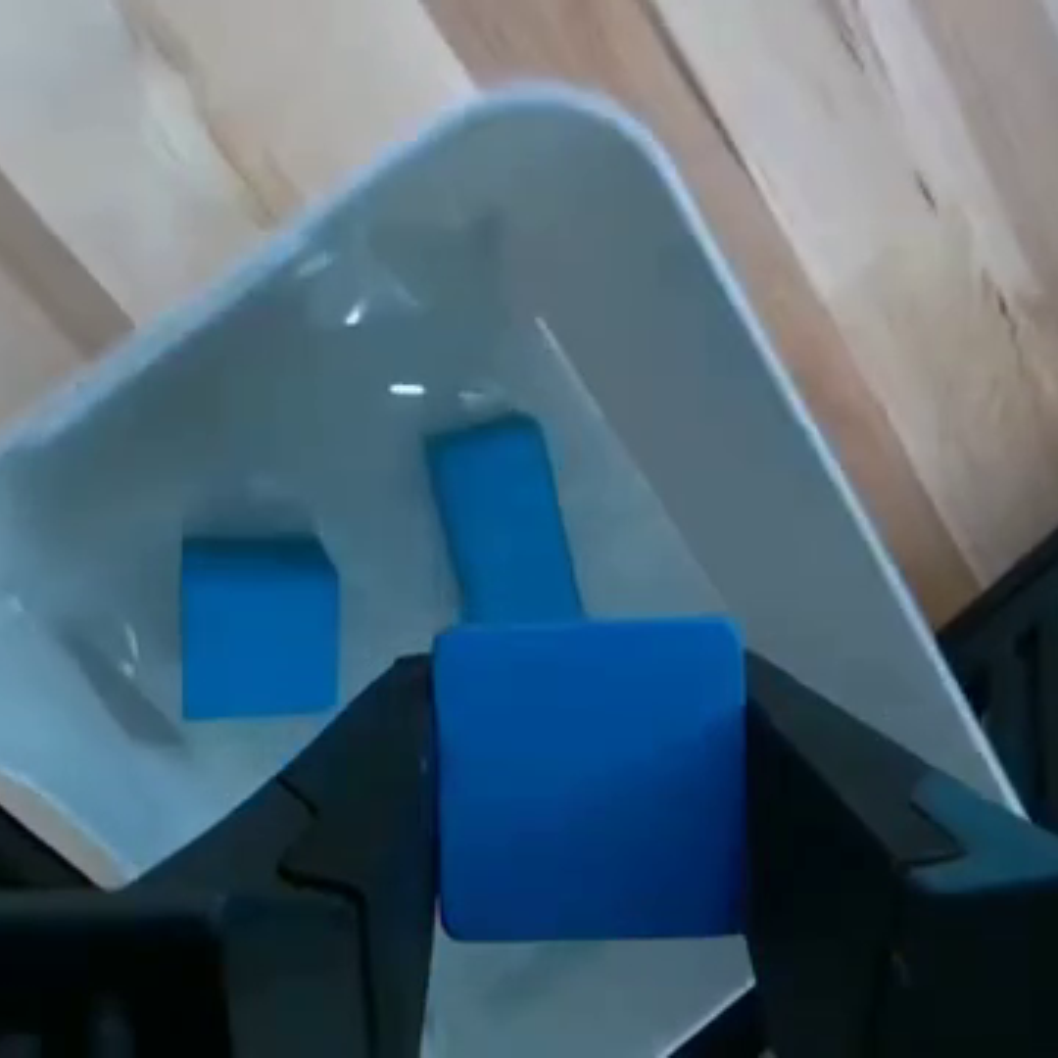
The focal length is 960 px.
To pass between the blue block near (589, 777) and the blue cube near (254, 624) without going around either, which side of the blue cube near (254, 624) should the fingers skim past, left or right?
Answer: Right.
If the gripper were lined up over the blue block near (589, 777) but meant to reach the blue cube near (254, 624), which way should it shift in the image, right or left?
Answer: Left.
